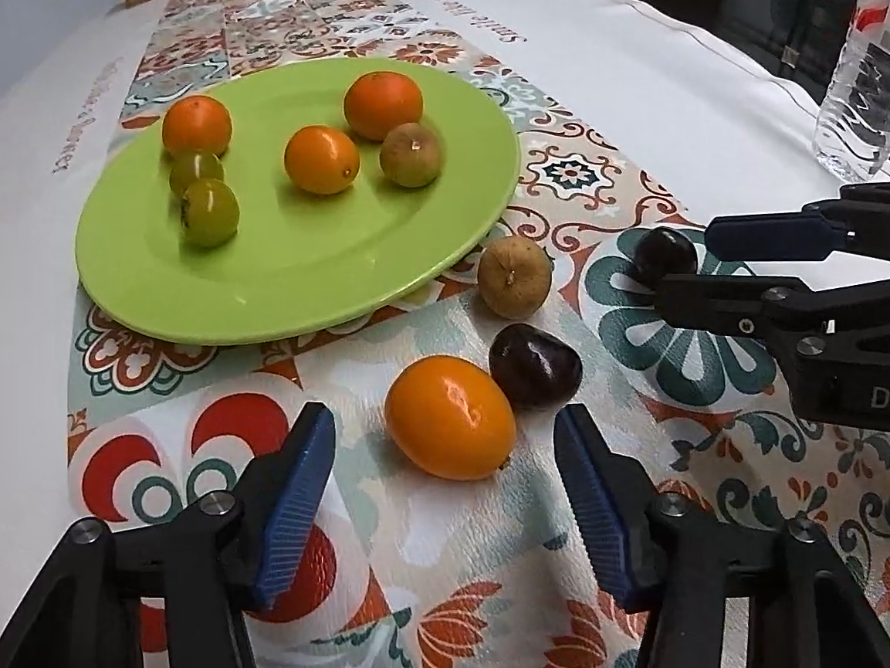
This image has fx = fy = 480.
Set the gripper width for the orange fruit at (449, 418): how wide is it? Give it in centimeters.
3.7 centimeters
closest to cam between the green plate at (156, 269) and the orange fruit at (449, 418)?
the orange fruit
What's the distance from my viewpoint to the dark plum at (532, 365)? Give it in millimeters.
129 millimeters
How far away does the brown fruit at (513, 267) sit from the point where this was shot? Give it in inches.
6.1 inches
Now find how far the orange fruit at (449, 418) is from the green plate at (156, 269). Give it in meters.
0.137 meters
